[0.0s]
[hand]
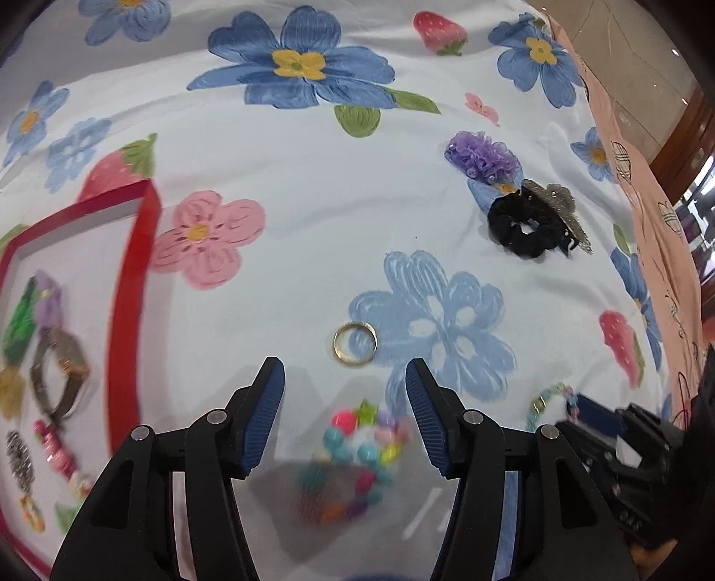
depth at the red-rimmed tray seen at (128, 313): 11.3 centimetres
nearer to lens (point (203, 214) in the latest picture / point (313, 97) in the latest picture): point (203, 214) in the latest picture
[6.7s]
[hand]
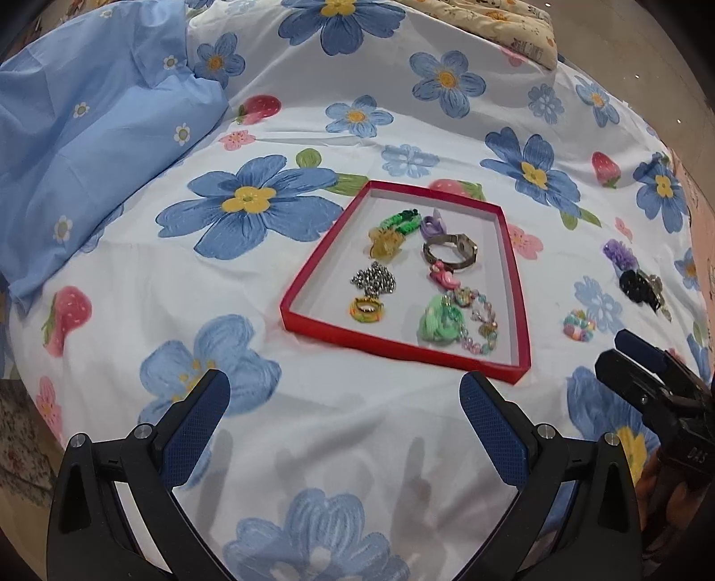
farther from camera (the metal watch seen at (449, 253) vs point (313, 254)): the metal watch seen at (449, 253)
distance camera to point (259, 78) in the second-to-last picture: 25.0 centimetres
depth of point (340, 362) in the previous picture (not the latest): 13.8 centimetres
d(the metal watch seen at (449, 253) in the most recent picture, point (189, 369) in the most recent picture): 30.6 centimetres
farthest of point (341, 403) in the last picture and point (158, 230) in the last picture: point (158, 230) in the last picture
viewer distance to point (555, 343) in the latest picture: 21.8 centimetres
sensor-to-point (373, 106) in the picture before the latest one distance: 27.2 centimetres
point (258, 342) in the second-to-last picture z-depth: 13.6 centimetres
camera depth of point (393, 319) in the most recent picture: 24.8 centimetres
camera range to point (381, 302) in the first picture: 15.8 centimetres
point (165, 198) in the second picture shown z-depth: 37.4 centimetres
